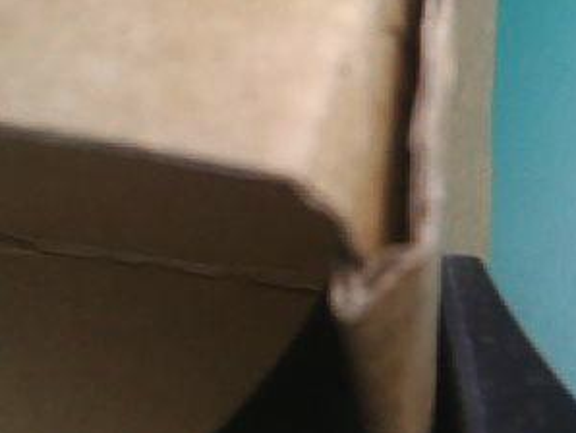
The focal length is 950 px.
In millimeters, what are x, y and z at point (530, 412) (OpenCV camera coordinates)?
(21, 17, 85)

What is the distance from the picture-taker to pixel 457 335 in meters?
0.098

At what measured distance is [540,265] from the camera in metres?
0.285

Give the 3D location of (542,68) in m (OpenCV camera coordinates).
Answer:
(0.085, -0.049, 0.312)

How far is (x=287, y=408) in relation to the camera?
0.287ft

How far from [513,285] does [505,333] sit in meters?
0.190

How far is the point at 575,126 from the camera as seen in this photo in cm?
30.2

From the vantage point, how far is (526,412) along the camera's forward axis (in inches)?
3.34

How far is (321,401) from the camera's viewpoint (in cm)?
8.8

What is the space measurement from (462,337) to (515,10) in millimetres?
249

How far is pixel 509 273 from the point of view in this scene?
28.6cm

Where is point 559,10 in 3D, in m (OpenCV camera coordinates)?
(0.095, -0.071, 0.321)

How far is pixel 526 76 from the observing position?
1.025 ft

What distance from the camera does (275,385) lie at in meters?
0.091
